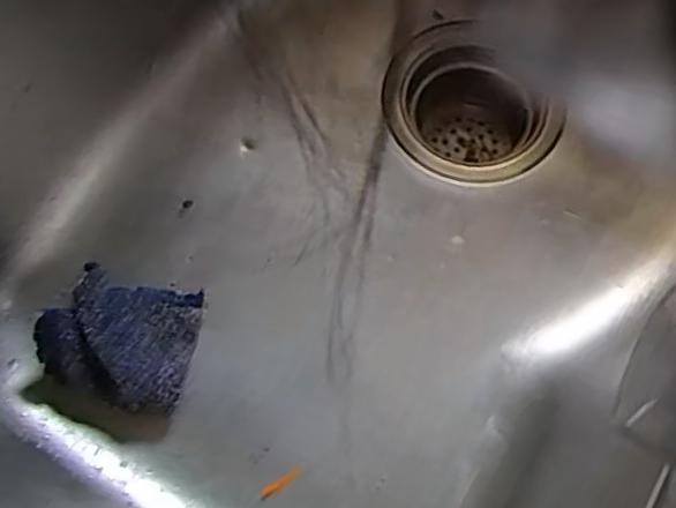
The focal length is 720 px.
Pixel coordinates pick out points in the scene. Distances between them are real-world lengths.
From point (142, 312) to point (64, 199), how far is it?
0.072 meters

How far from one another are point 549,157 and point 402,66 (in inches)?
4.17

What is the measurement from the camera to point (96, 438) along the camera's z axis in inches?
14.18

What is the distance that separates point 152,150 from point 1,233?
93mm

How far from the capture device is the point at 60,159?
36.9 cm

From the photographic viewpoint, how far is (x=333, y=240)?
1.354 feet

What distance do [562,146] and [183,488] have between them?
0.283m

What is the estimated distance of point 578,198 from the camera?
412mm

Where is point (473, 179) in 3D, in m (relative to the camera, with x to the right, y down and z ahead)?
(0.080, -0.044, 0.428)

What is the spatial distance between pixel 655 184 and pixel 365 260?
16.7cm

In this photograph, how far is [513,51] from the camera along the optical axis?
449mm

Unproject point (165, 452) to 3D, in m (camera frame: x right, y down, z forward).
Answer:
(-0.086, 0.099, 0.362)

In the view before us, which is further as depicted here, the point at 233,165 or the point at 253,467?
the point at 233,165

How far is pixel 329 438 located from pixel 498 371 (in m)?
0.095

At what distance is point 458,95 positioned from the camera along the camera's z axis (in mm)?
496

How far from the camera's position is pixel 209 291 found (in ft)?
1.288

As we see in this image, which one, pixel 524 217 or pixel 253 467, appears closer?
pixel 253 467

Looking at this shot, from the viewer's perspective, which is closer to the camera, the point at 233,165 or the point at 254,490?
the point at 254,490

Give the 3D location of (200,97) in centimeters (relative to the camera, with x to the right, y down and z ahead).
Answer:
(-8.0, -9.1, 42.1)

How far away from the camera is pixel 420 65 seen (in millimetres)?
454

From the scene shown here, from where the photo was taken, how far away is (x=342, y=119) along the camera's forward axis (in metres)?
0.433
